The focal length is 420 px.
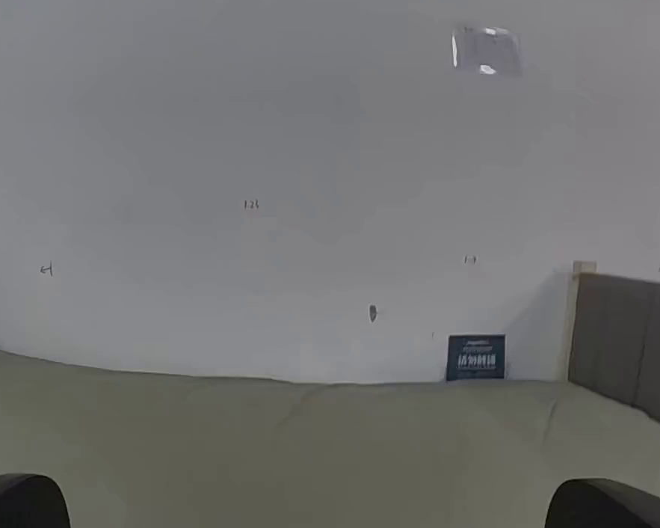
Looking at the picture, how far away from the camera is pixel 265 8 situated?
1.086m

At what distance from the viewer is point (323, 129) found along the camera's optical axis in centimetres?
111.5

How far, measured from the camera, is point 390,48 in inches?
43.77

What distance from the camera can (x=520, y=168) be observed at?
1147mm

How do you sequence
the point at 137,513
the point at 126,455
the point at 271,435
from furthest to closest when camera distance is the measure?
the point at 271,435 > the point at 126,455 > the point at 137,513

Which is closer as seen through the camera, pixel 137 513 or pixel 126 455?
pixel 137 513

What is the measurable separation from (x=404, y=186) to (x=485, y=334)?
1.573ft

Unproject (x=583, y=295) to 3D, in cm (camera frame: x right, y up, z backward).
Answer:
(70.6, -8.3, -105.1)

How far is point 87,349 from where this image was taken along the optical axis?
3.635 feet

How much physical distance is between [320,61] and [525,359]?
3.428ft

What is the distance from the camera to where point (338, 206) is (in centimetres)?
112.8

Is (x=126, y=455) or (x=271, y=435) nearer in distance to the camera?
(x=126, y=455)

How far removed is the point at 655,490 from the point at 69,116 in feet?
5.292

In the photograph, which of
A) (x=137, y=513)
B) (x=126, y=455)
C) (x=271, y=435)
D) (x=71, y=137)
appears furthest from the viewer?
(x=71, y=137)

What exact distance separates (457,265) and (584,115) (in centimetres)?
65.4

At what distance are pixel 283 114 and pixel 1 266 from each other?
100.8 cm

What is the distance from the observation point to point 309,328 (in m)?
1.138

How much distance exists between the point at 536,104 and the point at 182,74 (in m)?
1.046

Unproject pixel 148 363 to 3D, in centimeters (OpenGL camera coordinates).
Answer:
(-51.7, -28.4, -111.7)

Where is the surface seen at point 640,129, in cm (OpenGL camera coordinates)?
(105.5, 46.0, -115.3)

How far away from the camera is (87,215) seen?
109.3 centimetres

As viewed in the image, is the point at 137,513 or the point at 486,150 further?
the point at 486,150

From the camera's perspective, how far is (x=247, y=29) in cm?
108.7
